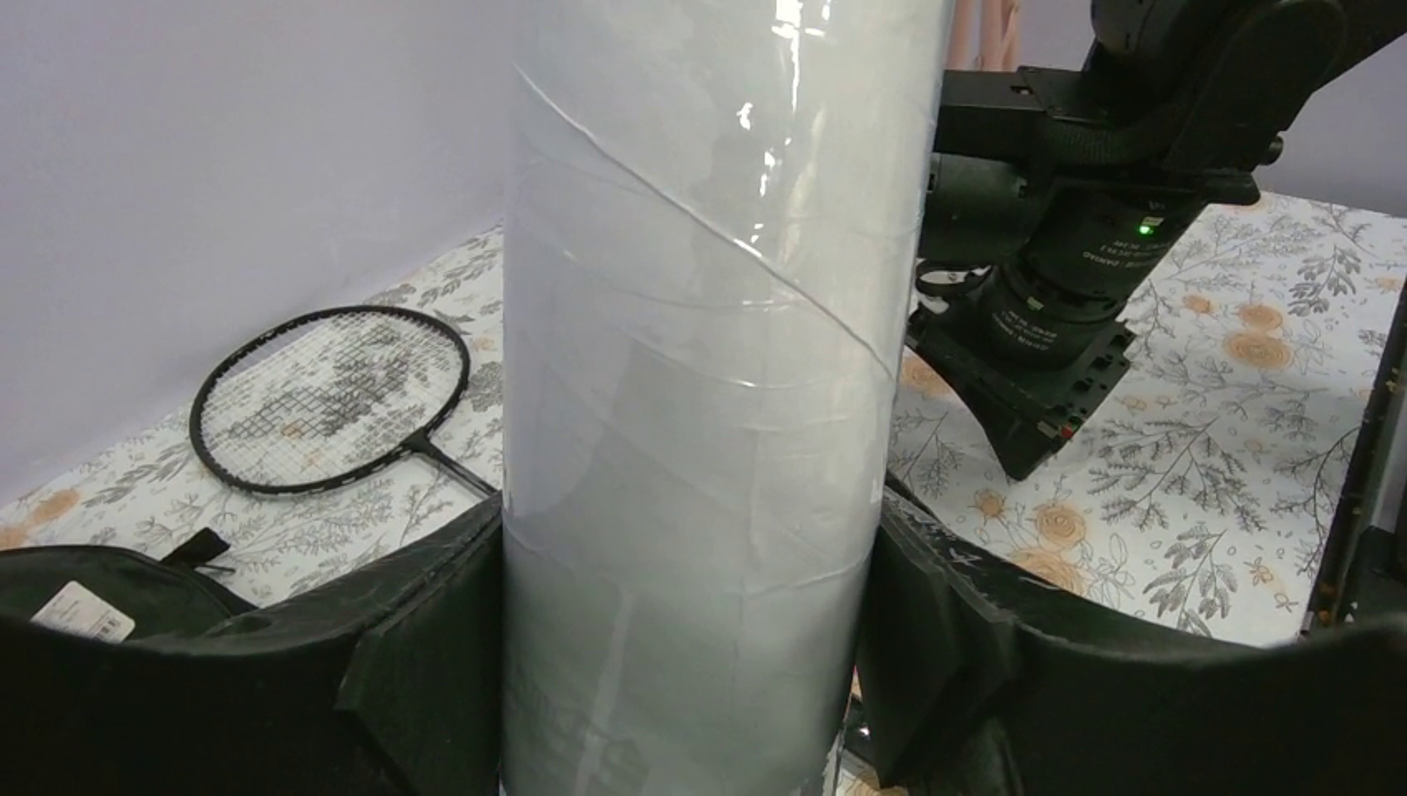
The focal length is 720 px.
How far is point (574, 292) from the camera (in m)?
0.084
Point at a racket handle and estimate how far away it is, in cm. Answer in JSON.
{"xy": [417, 443], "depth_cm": 50.0}
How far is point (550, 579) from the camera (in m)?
0.096
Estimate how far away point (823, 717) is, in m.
0.106
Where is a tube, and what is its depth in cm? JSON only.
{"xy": [725, 120], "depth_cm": 7.7}
